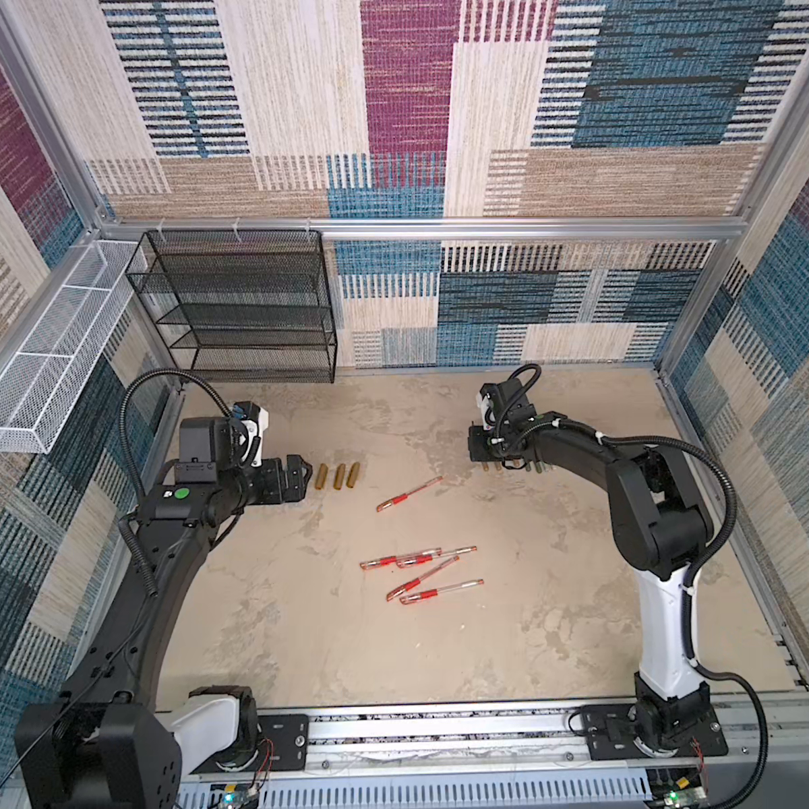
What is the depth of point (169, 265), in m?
1.027
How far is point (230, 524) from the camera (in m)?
0.695
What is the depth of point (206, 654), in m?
0.834
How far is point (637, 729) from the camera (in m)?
0.732
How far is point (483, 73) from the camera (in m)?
0.772
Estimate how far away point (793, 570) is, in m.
0.880
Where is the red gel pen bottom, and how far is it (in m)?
(420, 594), 0.888 m
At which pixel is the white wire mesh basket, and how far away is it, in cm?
(22, 408), 71.3 cm
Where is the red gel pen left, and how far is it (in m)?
(398, 562), 0.921 m
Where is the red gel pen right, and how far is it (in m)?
(423, 557), 0.935 m
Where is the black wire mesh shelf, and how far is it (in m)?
(259, 303), 1.114 m
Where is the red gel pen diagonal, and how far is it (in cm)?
(412, 584), 90.2 cm
